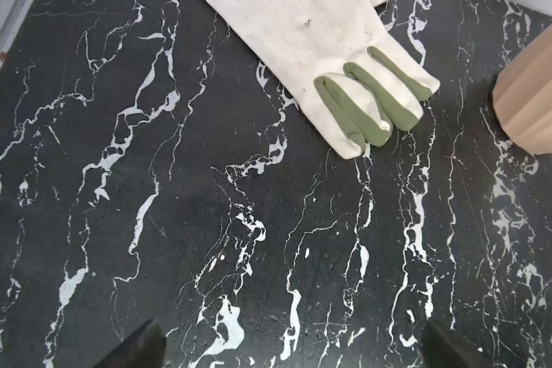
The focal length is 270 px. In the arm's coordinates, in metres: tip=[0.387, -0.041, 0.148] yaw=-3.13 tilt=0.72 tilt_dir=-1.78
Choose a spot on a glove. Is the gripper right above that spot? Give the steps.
Glove: pixel (301, 14)
Going straight down, the gripper lands at: (267, 286)
Error right in the image ≈ 0.028 m
Error up in the image ≈ 0.256 m
Image right, in the arm's axes = (cos(yaw), sin(yaw)) = (cos(-3.13), sin(-3.13)) = (-1.000, -0.012)
Image up, in the arm's axes = (-sin(yaw), cos(yaw)) = (0.012, -1.000)
Move = error right × image right + error up × image up = 0.028 × (-1.000, -0.012) + 0.256 × (0.012, -1.000) = (-0.025, -0.256) m
Target = tip + move = (0.387, -0.041) + (-0.025, -0.256) = (0.362, -0.297) m
Length of the move = √((-0.025)² + (-0.256)²) = 0.257 m
Lined up (within 0.02 m)? 0.257 ≥ 0.02, so no
